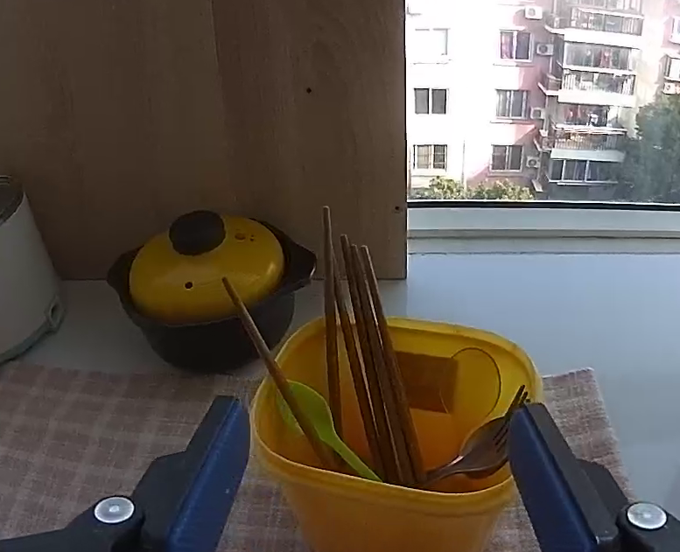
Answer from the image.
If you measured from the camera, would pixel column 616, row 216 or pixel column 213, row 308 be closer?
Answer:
It's pixel column 213, row 308.
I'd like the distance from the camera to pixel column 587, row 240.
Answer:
I'd say 61.0 centimeters.
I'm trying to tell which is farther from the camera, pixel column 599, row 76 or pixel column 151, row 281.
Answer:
Pixel column 599, row 76 is the farther one.
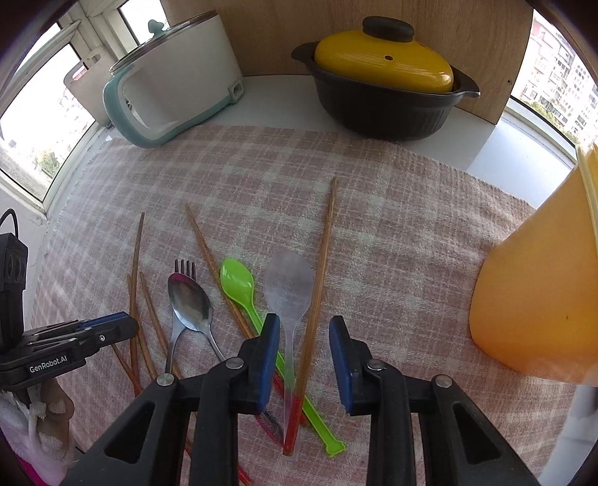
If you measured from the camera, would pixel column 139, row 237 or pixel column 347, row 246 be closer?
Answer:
It's pixel column 347, row 246.
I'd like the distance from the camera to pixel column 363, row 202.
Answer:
I'd say 18.3 centimeters.
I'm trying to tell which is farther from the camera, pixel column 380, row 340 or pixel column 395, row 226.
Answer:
Pixel column 395, row 226 is the farther one.
